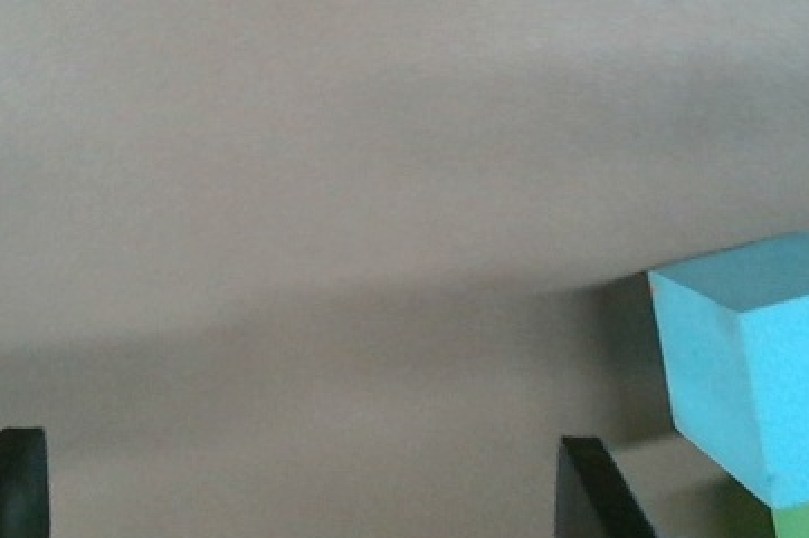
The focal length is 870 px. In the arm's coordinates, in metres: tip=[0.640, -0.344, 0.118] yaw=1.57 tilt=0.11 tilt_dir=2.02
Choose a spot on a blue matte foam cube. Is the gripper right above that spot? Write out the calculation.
Blue matte foam cube: at (805, 349)
Where the gripper would land: (291, 328)
Gap right in the image ~ 0.141 m
Gap up in the image ~ 0.002 m
Image right, in the arm's axes = (cos(yaw), sin(yaw)) = (cos(1.57), sin(1.57)) = (0.001, 1.000)
Image up, in the arm's axes = (-sin(yaw), cos(yaw)) = (-1.000, 0.001)
Move = gap right * image right + gap up * image up = 0.141 * (0.001, 1.000) + 0.002 * (-1.000, 0.001) = (-0.002, 0.141) m
Target = tip + move = (0.640, -0.344) + (-0.002, 0.141) = (0.638, -0.203) m
Distance to move = sqrt((-0.002)**2 + 0.141**2) = 0.141 m
Lined up (within 0.02 m)? 0.141 >= 0.02, so no
